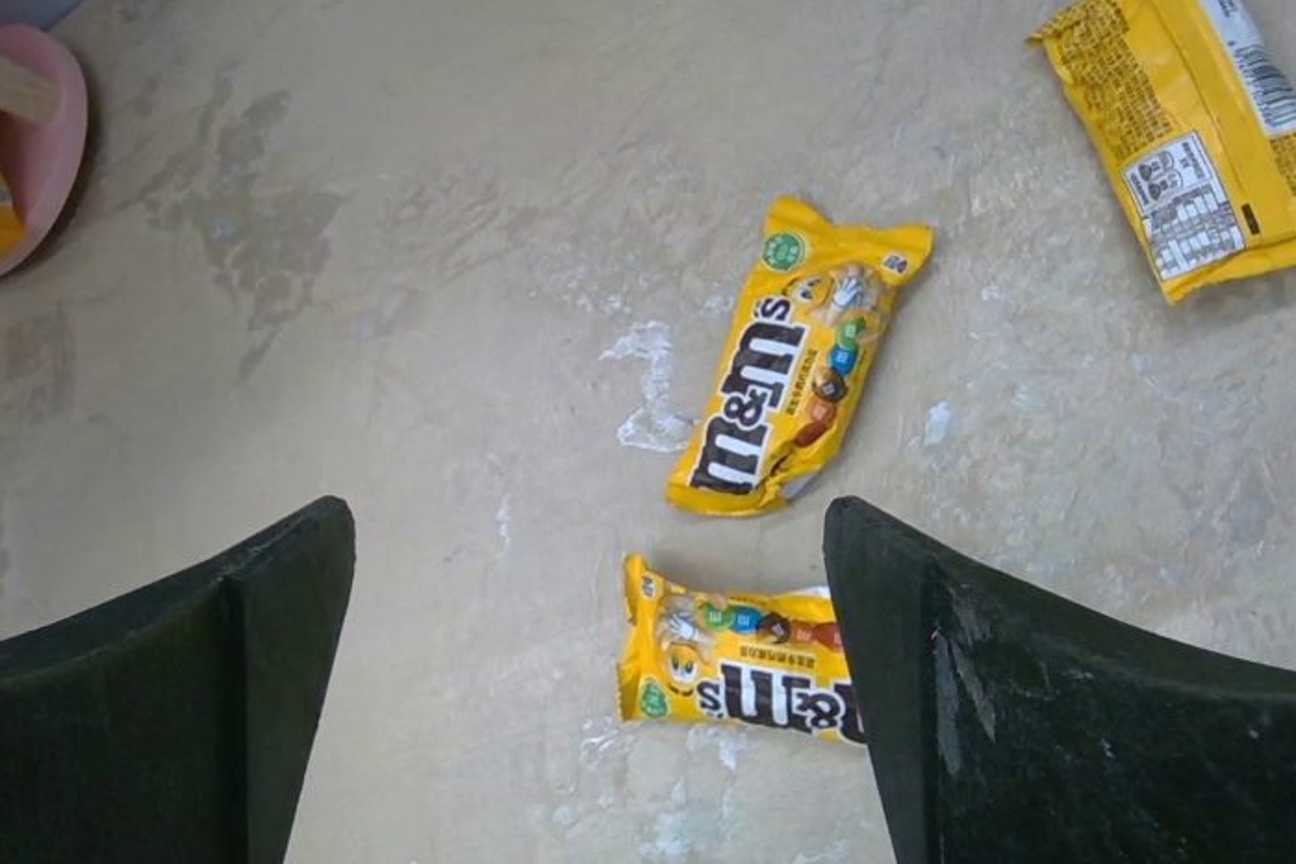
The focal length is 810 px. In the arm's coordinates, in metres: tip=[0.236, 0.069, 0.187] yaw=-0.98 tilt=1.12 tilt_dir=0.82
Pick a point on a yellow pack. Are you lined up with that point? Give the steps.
Yellow pack: at (1239, 188)
Going straight down, the gripper lands at: (793, 546)
Error right in the picture ~ 0.148 m
Error up in the picture ~ 0.107 m
Picture right, in the arm's axes = (cos(yaw), sin(yaw)) = (cos(-0.98), sin(-0.98)) = (0.557, -0.830)
Picture up, in the arm's axes = (-sin(yaw), cos(yaw)) = (0.830, 0.557)
Move = error right * picture right + error up * picture up = 0.148 * (0.557, -0.830) + 0.107 * (0.830, 0.557) = (0.171, -0.063) m
Target = tip + move = (0.236, 0.069) + (0.171, -0.063) = (0.407, 0.006) m
Distance to move = sqrt(0.171**2 + (-0.063)**2) = 0.182 m
Lined up (within 0.02 m)? 0.182 >= 0.02, so no
